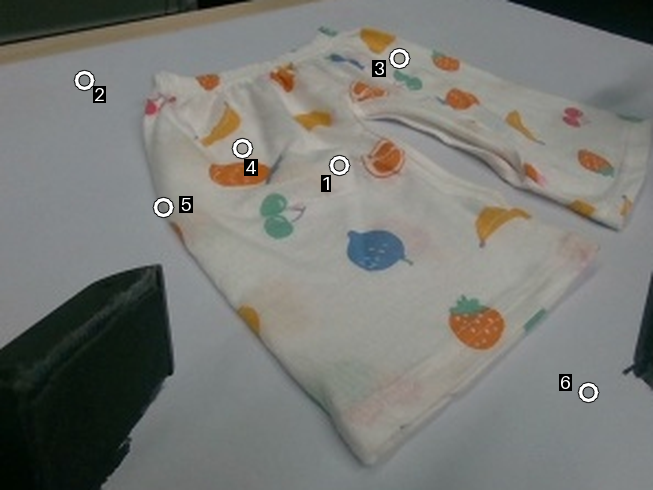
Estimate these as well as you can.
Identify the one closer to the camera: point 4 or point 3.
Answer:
point 4
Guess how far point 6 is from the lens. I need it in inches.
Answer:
~6.8 in
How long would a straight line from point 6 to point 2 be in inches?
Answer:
~14.3 in
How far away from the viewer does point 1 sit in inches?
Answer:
~10.5 in
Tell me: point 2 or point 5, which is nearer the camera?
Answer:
point 5
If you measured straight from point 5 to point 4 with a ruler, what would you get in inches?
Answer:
~2.6 in
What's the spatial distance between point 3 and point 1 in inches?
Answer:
~7.6 in
